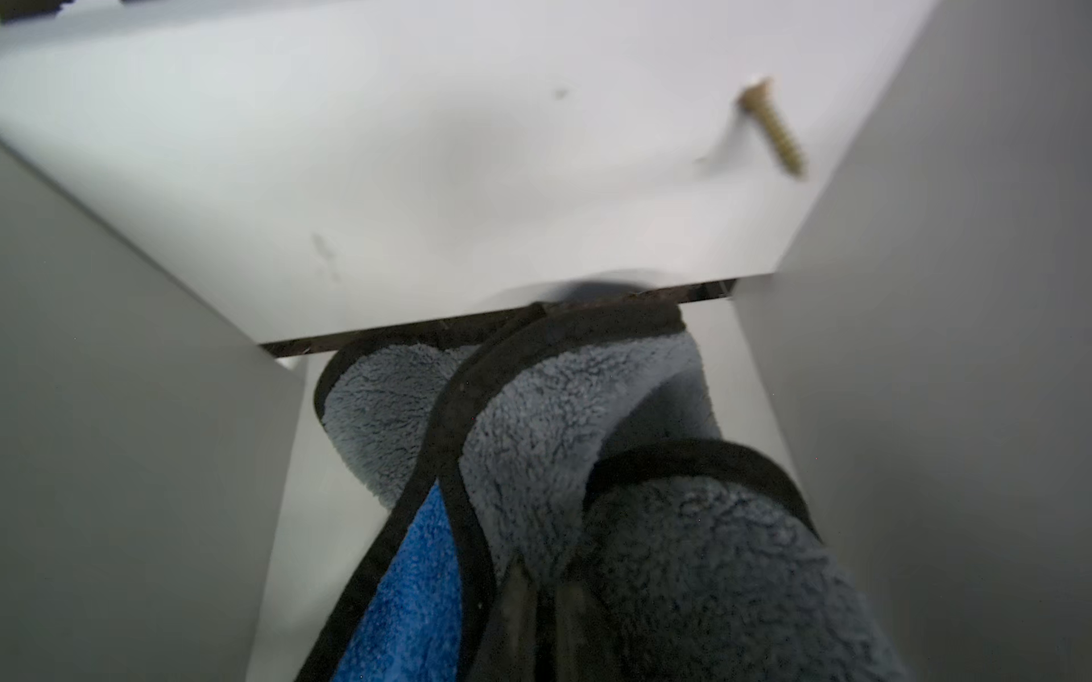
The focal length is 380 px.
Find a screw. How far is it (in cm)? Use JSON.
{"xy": [756, 103], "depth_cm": 7.7}
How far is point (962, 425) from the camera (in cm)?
7.6
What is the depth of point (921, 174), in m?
0.074
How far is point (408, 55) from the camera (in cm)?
6.5
